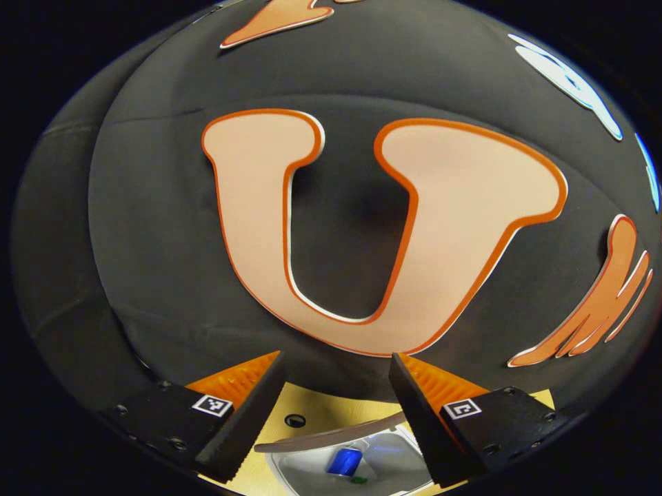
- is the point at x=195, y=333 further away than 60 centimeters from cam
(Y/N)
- N.
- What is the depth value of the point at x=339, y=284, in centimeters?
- 19.6 centimeters.
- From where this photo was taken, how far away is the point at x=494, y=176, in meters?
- 0.104 meters.
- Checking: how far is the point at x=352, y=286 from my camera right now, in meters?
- 0.194 meters.
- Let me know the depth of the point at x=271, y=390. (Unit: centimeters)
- 10.3 centimeters.
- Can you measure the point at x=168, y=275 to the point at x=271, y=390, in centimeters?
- 24.6 centimeters.
